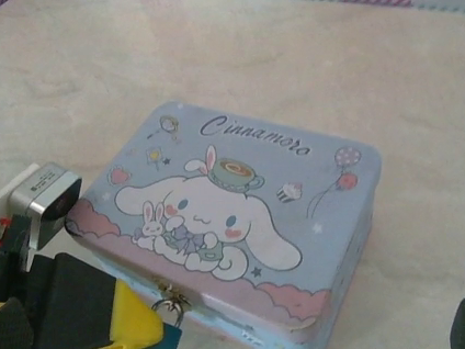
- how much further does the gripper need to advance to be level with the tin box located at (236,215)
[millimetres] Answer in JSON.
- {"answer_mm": 147}
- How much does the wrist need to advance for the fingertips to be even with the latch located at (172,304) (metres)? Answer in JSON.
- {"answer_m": 0.124}
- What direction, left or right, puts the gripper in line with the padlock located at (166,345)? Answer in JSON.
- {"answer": "left"}
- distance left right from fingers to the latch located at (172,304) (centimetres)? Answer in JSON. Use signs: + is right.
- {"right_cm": -3.7}
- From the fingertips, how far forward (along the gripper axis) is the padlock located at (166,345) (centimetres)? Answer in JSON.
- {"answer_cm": 9.9}
